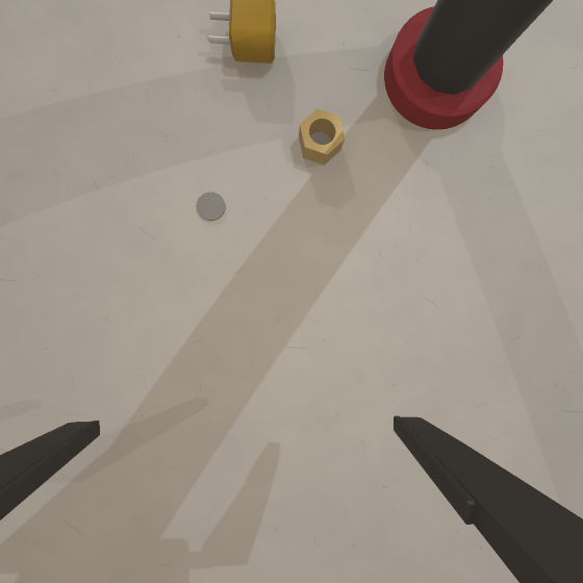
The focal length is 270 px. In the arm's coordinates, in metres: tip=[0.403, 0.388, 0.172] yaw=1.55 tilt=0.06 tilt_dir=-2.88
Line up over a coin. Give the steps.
Coin: at (210, 206)
Going straight down, the gripper lands at: (268, 354)
Gap right in the image ~ -0.049 m
Gap up in the image ~ 0.120 m
Image right, in the arm's axes = (cos(yaw), sin(yaw)) = (cos(1.55), sin(1.55)) = (0.021, 1.000)
Image up, in the arm's axes = (-sin(yaw), cos(yaw)) = (-1.000, 0.021)
Move = gap right * image right + gap up * image up = -0.049 * (0.021, 1.000) + 0.120 * (-1.000, 0.021) = (-0.121, -0.046) m
Goal = tip + move = (0.403, 0.388) + (-0.121, -0.046) = (0.282, 0.342) m
Distance to move = sqrt((-0.121)**2 + (-0.046)**2) = 0.129 m
Lined up already (within 0.02 m)? 0.129 >= 0.02, so no
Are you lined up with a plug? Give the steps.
Plug: at (249, 30)
Going straight down, the gripper lands at: (268, 354)
Gap right in the image ~ -0.015 m
Gap up in the image ~ 0.246 m
Image right, in the arm's axes = (cos(yaw), sin(yaw)) = (cos(1.55), sin(1.55)) = (0.021, 1.000)
Image up, in the arm's axes = (-sin(yaw), cos(yaw)) = (-1.000, 0.021)
Move = gap right * image right + gap up * image up = -0.015 * (0.021, 1.000) + 0.246 * (-1.000, 0.021) = (-0.246, -0.010) m
Goal = tip + move = (0.403, 0.388) + (-0.246, -0.010) = (0.157, 0.378) m
Distance to move = sqrt((-0.246)**2 + (-0.010)**2) = 0.246 m
Lined up (within 0.02 m)? 0.246 >= 0.02, so no
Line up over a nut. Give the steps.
Nut: at (326, 127)
Going straight down, the gripper lands at: (268, 354)
Gap right in the image ~ 0.045 m
Gap up in the image ~ 0.185 m
Image right, in the arm's axes = (cos(yaw), sin(yaw)) = (cos(1.55), sin(1.55)) = (0.021, 1.000)
Image up, in the arm's axes = (-sin(yaw), cos(yaw)) = (-1.000, 0.021)
Move = gap right * image right + gap up * image up = 0.045 * (0.021, 1.000) + 0.185 * (-1.000, 0.021) = (-0.184, 0.049) m
Goal = tip + move = (0.403, 0.388) + (-0.184, 0.049) = (0.219, 0.437) m
Distance to move = sqrt((-0.184)**2 + 0.049**2) = 0.190 m
Lined up already (within 0.02 m)? 0.190 >= 0.02, so no
